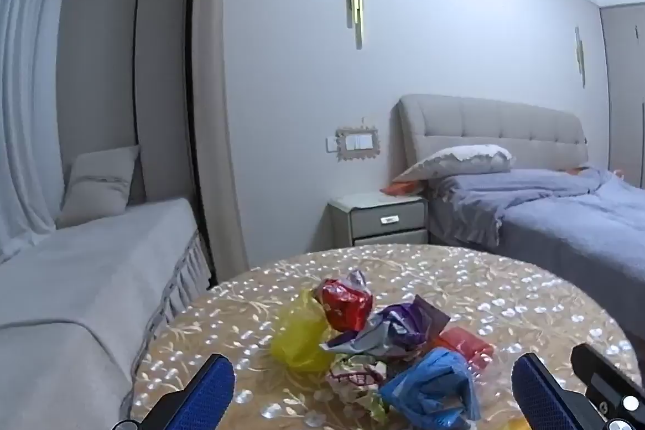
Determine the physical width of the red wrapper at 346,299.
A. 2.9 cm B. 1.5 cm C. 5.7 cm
C
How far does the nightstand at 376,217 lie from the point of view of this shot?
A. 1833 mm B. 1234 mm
A
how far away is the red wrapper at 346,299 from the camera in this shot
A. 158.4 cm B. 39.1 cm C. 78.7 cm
B
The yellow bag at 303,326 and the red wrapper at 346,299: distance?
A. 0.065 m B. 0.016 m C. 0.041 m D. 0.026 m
A
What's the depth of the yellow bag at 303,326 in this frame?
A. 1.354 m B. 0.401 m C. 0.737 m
B
